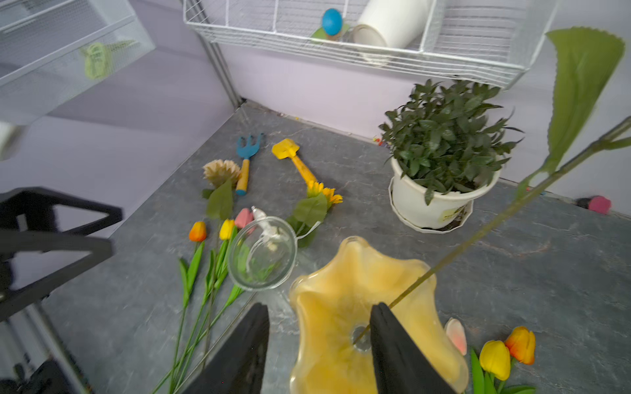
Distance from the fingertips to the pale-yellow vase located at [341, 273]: 14.0 centimetres.
